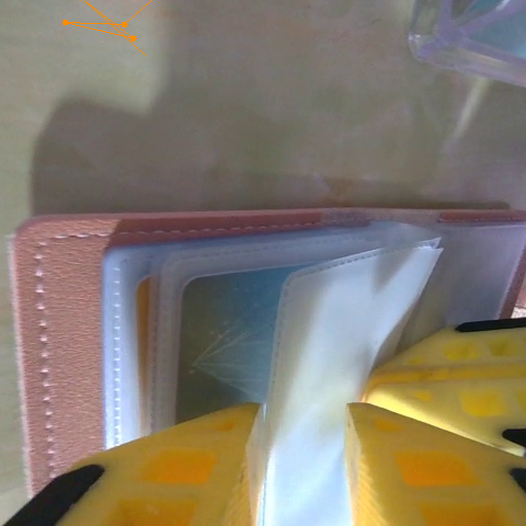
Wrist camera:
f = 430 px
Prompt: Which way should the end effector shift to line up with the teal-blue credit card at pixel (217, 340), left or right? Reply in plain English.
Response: The teal-blue credit card at pixel (217, 340)? left.

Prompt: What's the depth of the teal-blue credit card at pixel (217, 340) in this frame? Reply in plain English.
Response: 3.4 inches, roughly.

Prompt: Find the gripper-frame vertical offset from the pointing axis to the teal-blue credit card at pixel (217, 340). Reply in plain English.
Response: Moving 0.7 inches up aligns it.

